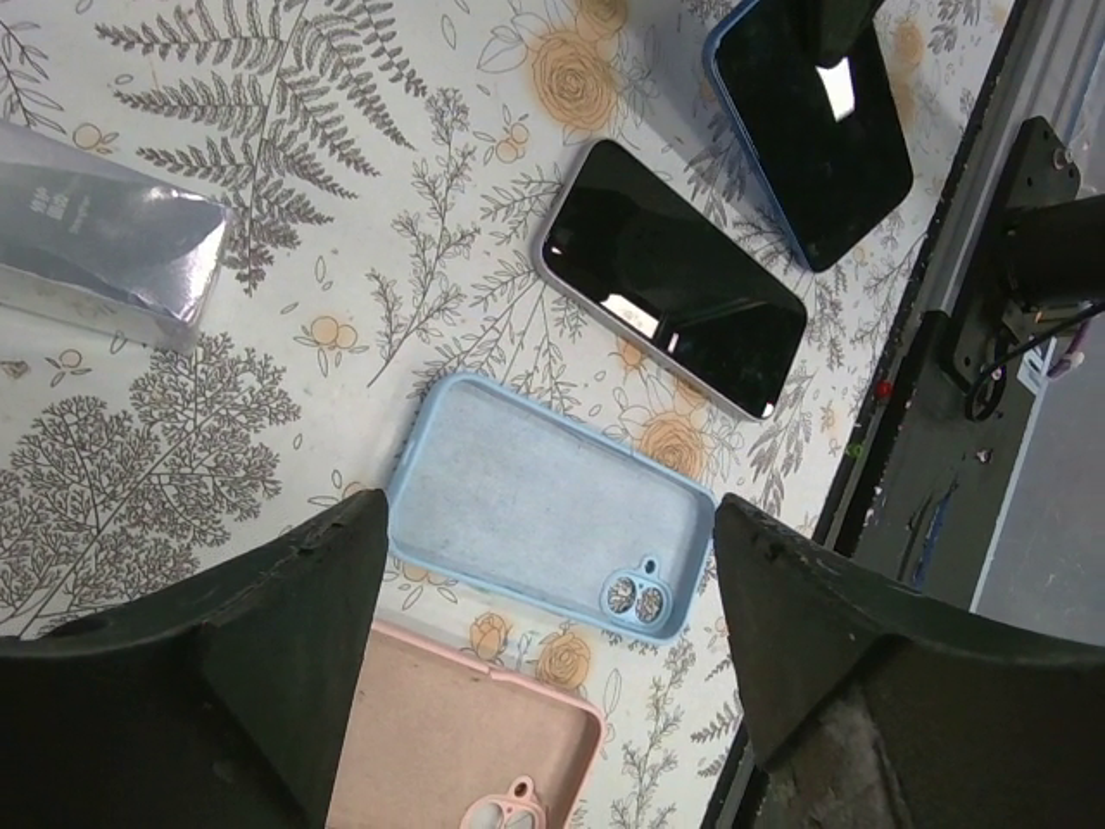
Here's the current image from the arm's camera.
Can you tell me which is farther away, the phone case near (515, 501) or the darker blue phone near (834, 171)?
the darker blue phone
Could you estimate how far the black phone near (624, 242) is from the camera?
29.4 cm
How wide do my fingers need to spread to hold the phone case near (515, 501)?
7.6 cm
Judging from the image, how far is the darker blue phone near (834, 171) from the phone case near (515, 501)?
22.8 cm
